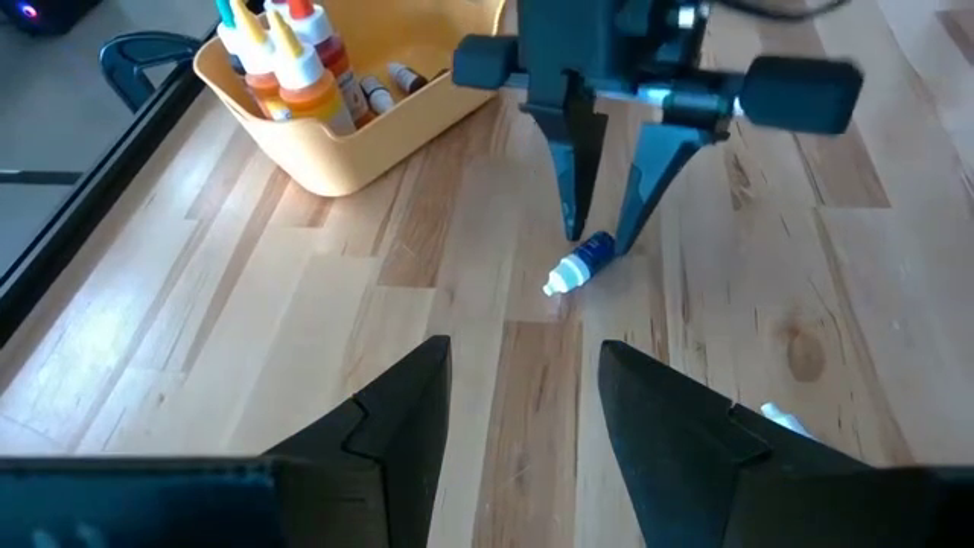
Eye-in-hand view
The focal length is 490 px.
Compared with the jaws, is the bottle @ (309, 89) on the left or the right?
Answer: left
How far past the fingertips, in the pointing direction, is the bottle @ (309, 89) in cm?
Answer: 21.6
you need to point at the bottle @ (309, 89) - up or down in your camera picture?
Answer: up
